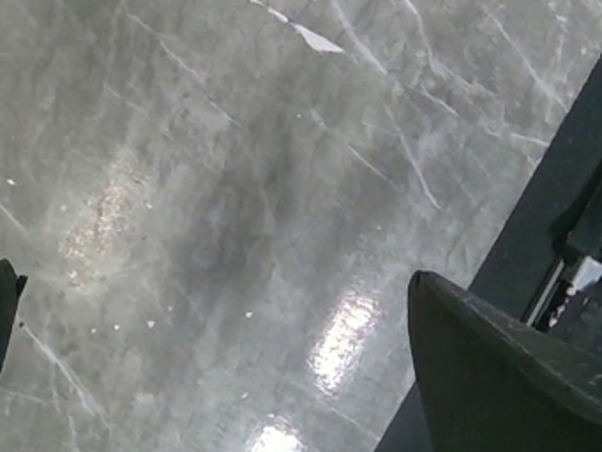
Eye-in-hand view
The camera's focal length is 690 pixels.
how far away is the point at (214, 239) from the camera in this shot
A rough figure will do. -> 312 mm
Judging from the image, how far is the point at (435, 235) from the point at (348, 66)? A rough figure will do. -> 86 mm
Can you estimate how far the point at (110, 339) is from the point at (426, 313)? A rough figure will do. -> 205 mm
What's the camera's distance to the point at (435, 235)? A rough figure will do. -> 321 mm
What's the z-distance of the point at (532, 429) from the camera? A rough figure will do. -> 92 mm
